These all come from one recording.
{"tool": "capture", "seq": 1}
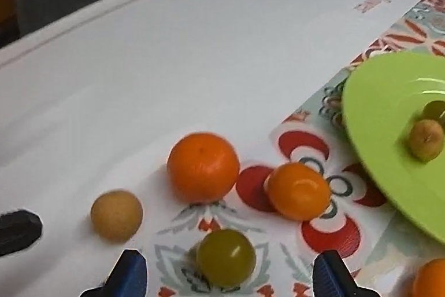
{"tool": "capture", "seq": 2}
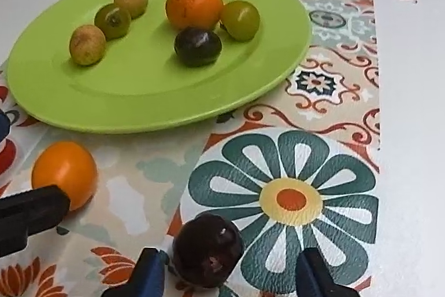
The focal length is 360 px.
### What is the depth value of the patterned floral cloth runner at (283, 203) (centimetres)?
16.4

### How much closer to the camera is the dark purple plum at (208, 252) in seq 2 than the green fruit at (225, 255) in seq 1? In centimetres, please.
3.3

